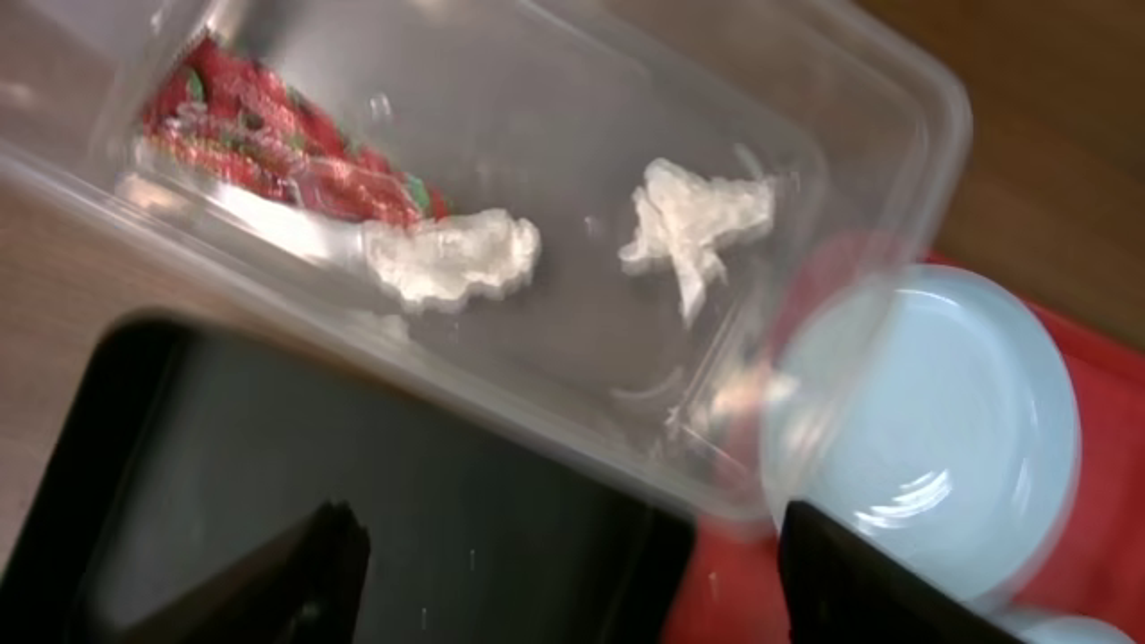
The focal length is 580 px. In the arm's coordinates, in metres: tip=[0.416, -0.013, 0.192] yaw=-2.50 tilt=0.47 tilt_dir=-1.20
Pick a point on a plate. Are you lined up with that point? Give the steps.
Plate: at (943, 473)
Where the gripper would land: (516, 389)
Offset right in the picture ~ 0.241 m
Offset up in the picture ~ -0.049 m
Picture right, in the arm's axes = (cos(yaw), sin(yaw)) = (cos(-2.50), sin(-2.50)) = (-0.801, -0.598)
Picture up, in the arm's axes = (-sin(yaw), cos(yaw)) = (0.598, -0.801)
Move = offset right * picture right + offset up * picture up = 0.241 * (-0.801, -0.598) + (-0.049) * (0.598, -0.801) = (-0.222, -0.105) m
Target = tip + move = (0.416, -0.013) + (-0.222, -0.105) = (0.194, -0.118) m
Distance to move = sqrt((-0.222)**2 + (-0.105)**2) = 0.246 m
Lined up (within 0.02 m)? 0.246 >= 0.02, so no
